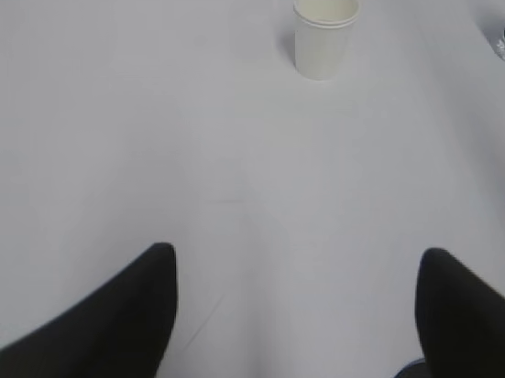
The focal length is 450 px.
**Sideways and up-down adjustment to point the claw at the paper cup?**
Right by 3.2 centimeters / up by 3.6 centimeters.

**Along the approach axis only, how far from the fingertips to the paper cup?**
43.2 centimeters.

